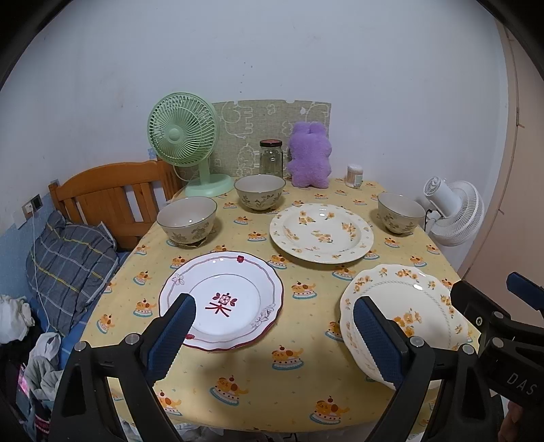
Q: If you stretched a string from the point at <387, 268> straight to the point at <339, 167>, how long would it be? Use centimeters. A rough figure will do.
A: 52
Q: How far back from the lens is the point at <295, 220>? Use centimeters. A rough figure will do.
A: 45
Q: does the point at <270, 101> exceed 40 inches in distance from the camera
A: no
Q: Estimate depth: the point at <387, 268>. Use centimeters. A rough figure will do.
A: 30
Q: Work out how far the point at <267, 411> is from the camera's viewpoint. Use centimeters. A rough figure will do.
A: 17
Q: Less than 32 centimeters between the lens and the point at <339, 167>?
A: no
